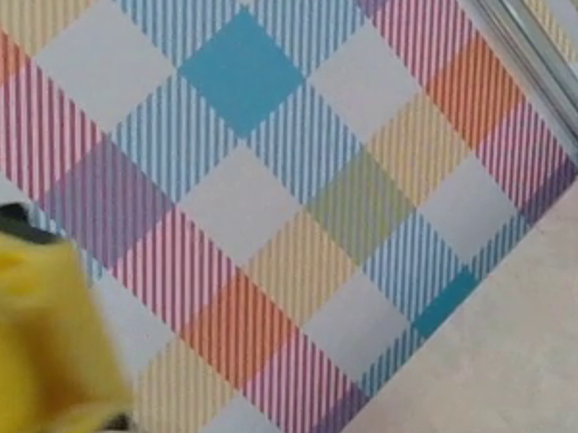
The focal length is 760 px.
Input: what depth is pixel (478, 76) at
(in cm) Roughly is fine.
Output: 80
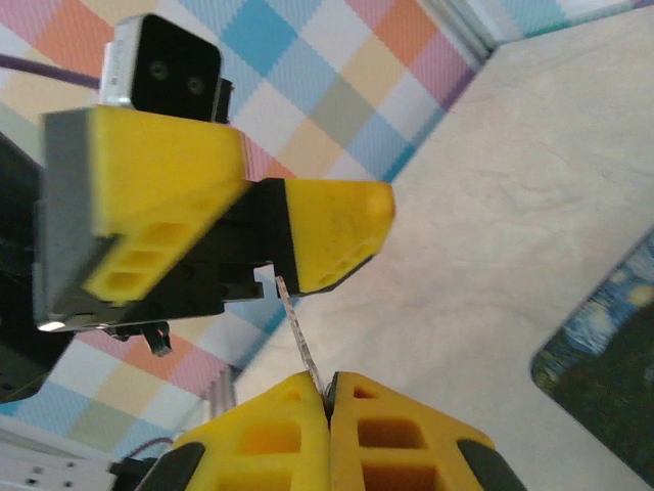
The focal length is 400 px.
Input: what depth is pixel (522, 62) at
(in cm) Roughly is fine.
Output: 55
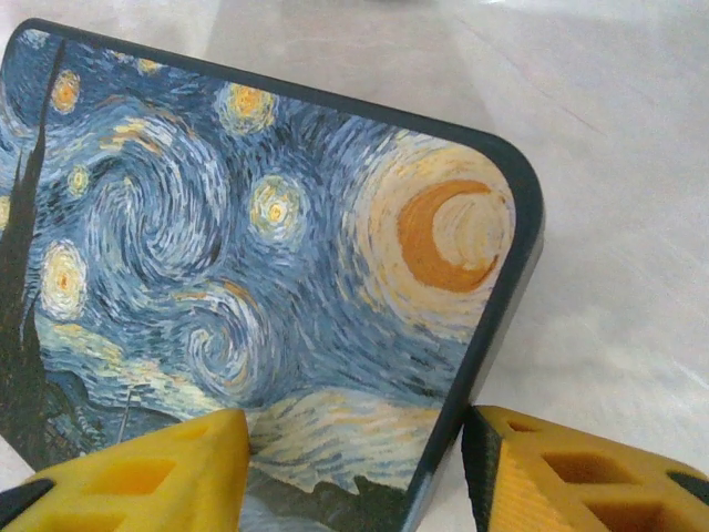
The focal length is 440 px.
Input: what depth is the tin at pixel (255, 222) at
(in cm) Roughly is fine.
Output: 9
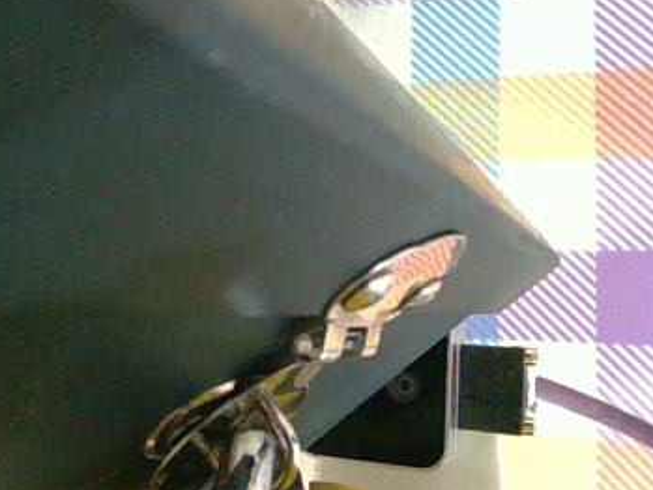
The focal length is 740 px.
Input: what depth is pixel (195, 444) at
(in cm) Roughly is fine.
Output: 8
